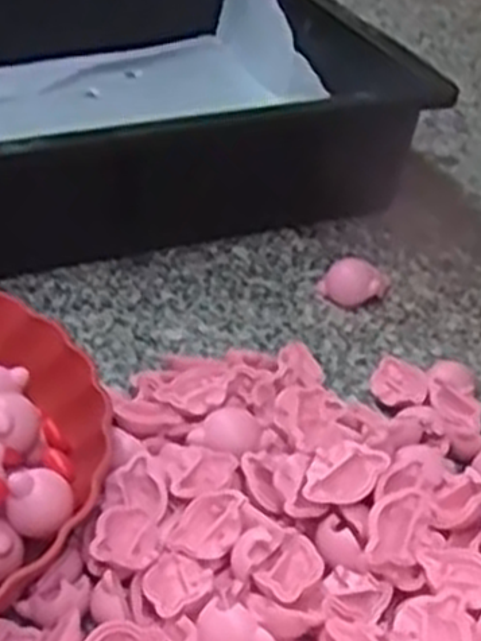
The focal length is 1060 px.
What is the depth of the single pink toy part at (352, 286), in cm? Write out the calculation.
Edge pixels: (333, 262), (381, 298)
Physical size ≈ 3.6 cm
Size in pixels = √((381 - 333)² + (298 - 262)²) = 60 px
Distance = focal length · physical size / size in pixels = 1060 · 3.6 / 60 = 63.6 cm
